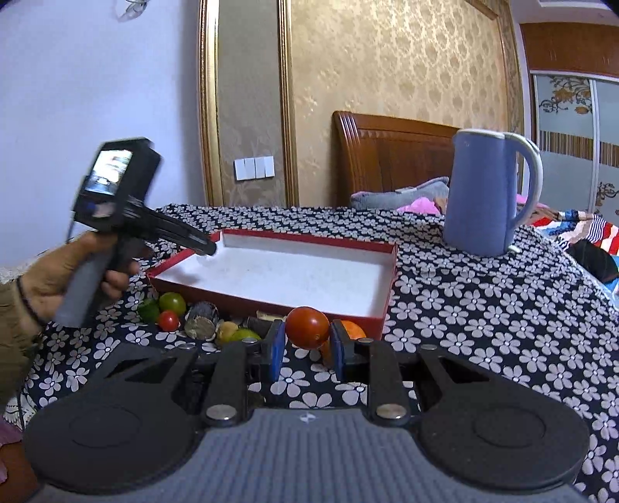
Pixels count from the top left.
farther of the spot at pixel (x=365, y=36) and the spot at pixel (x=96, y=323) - the spot at pixel (x=365, y=36)
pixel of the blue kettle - (x=484, y=194)
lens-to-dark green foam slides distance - no dark green foam slides in view
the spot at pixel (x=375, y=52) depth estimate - 127cm
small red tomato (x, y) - (x=168, y=320)
